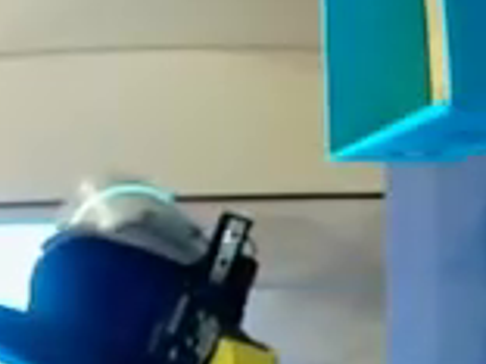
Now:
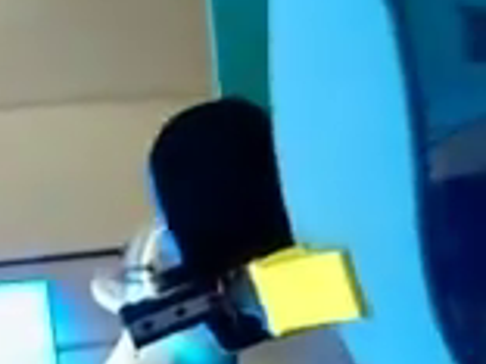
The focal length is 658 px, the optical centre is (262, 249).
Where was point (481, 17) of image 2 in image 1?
out of view
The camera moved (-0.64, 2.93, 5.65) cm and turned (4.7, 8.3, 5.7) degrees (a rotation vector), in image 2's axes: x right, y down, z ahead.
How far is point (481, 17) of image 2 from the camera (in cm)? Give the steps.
In image 1: out of view, so can't triangulate
Depth by eye ~ 40.4 cm
